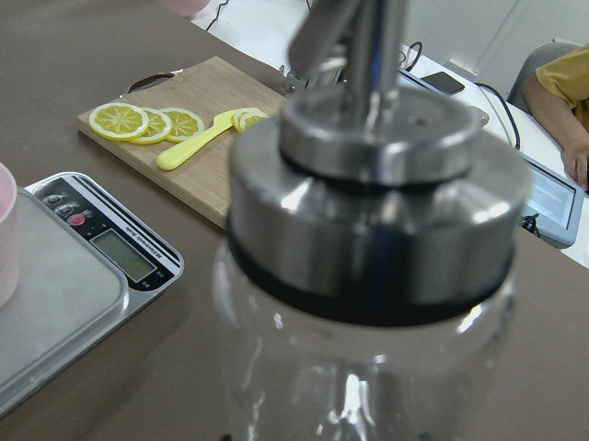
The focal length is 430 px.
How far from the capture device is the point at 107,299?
0.295 m

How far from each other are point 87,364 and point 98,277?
6.1 cm

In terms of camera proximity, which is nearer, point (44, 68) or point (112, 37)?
point (44, 68)

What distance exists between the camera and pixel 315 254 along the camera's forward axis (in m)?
0.311

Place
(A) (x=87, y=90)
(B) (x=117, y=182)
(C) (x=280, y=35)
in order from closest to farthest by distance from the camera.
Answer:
(B) (x=117, y=182) < (A) (x=87, y=90) < (C) (x=280, y=35)

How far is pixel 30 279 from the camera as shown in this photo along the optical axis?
0.286 metres

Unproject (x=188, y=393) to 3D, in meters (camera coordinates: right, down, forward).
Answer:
(-0.077, 0.125, 0.305)

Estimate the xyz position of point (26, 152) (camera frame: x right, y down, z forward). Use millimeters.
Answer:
(-257, -63, 404)

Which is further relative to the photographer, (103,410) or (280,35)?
(280,35)

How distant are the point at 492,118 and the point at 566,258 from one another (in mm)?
553

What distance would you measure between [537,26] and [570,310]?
78.18 inches

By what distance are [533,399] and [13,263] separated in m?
0.434

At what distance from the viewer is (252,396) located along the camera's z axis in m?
0.283

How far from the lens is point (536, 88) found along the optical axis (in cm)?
112.0

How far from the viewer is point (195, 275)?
37.2cm

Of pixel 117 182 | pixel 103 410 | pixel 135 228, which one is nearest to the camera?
pixel 103 410

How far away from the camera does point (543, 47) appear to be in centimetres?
118.8

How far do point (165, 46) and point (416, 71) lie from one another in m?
0.676

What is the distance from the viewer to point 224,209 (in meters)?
0.410

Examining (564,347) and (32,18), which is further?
(32,18)

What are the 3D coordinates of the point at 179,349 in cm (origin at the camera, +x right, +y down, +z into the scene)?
(-8.8, 10.0, 32.4)

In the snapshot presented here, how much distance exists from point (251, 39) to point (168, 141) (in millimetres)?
582

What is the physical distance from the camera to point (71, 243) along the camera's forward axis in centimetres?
31.3
